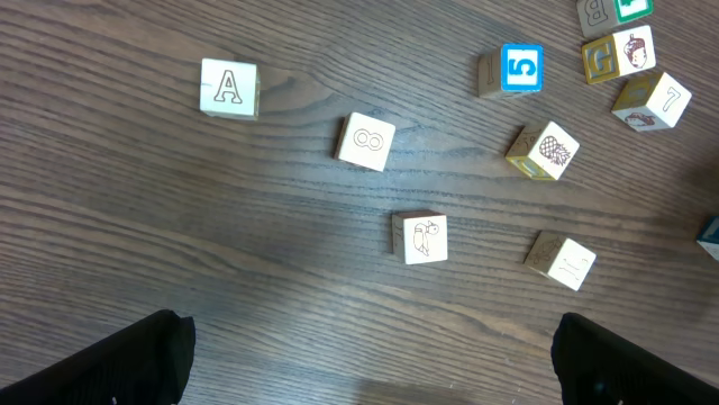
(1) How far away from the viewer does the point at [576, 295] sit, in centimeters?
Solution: 30.2 centimeters
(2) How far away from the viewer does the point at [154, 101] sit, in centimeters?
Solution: 22.9 centimeters
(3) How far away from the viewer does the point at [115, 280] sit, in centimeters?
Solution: 23.5 centimeters
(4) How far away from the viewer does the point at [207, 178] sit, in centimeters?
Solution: 23.9 centimeters
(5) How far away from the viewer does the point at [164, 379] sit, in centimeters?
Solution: 9.0 centimeters
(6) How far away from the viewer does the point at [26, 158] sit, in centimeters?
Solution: 21.9 centimeters
